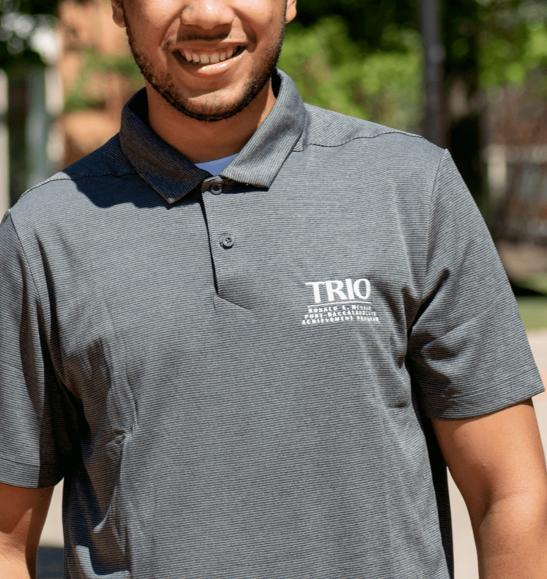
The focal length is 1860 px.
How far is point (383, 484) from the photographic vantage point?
2196 millimetres

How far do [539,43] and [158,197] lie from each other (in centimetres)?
4369

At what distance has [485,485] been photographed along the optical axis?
2336 mm

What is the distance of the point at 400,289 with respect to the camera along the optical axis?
2.22 m

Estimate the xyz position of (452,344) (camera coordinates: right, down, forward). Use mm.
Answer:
(218, 67, 2269)

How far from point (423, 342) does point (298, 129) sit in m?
0.31

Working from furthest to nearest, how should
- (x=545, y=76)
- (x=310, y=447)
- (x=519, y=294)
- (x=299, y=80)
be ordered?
(x=545, y=76)
(x=299, y=80)
(x=519, y=294)
(x=310, y=447)

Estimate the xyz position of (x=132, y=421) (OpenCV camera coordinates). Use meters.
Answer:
(-0.17, 0.15, 2.19)

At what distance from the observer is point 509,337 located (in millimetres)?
2315

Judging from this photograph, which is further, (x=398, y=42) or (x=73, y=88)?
(x=73, y=88)

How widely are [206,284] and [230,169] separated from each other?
6.4 inches

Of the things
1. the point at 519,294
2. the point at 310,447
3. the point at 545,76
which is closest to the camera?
the point at 310,447

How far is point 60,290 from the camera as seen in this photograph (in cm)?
223

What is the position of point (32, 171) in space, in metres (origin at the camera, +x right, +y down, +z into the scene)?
(-6.72, -3.30, 52.22)

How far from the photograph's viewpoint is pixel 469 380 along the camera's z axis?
2.29 metres

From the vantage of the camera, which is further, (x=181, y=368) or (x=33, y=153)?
(x=33, y=153)

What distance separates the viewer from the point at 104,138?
5300 centimetres

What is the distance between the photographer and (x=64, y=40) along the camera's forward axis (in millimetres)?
51898

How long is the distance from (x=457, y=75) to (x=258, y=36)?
29.0 meters

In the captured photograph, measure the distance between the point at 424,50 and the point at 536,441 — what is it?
55.1ft

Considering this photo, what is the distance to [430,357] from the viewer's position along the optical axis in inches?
89.5

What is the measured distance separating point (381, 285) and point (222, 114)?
30 centimetres
